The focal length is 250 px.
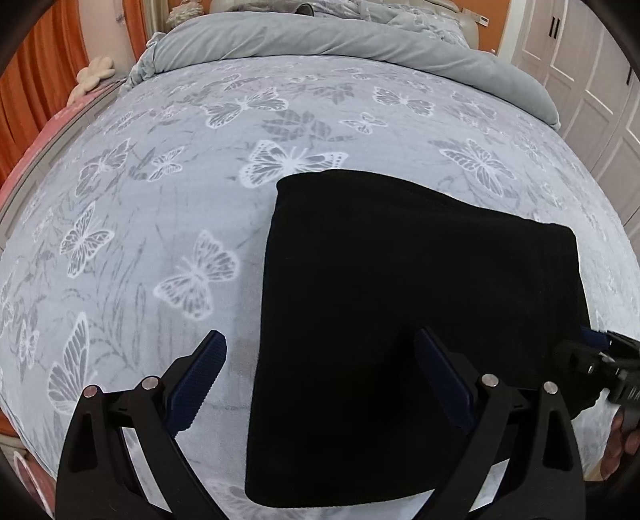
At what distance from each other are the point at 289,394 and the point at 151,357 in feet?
0.375

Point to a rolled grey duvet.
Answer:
[360,36]

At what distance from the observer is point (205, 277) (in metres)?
0.183

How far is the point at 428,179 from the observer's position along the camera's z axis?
0.255 meters

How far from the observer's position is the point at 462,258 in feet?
0.531

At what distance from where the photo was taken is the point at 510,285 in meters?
0.150

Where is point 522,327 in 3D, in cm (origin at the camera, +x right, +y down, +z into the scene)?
(15.3, 5.0, 13.3)

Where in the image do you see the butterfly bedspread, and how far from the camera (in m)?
(168, 192), 0.235 m

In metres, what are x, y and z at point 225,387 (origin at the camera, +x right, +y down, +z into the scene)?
(-0.062, 0.085, 0.141)

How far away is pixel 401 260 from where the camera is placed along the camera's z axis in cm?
16.1

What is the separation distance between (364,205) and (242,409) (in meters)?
0.172

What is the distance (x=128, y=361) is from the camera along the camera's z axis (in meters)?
0.140

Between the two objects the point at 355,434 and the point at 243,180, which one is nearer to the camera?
the point at 355,434

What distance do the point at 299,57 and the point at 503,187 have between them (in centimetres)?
69.4

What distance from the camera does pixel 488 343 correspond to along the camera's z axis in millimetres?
129

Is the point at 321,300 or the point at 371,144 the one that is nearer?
the point at 321,300

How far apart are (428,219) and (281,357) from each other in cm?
14.7

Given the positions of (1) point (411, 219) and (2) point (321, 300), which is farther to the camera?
(1) point (411, 219)

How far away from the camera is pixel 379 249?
165 millimetres

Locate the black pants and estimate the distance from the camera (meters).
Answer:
(416, 320), 0.140 meters
